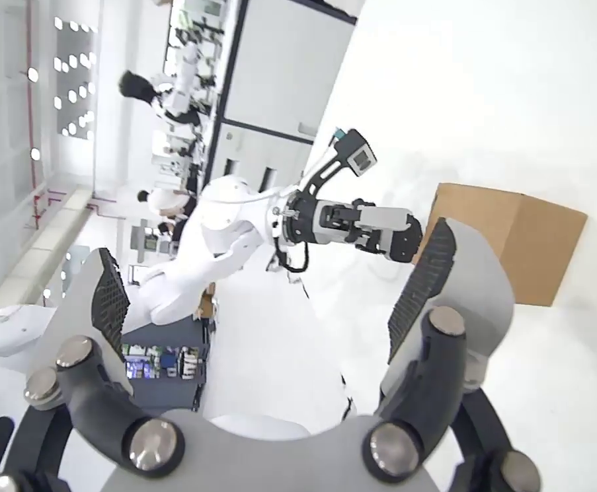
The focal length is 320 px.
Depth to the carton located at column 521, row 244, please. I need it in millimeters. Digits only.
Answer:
236
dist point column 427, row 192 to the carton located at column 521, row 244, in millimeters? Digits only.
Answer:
197
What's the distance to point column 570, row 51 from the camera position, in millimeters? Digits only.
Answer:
267
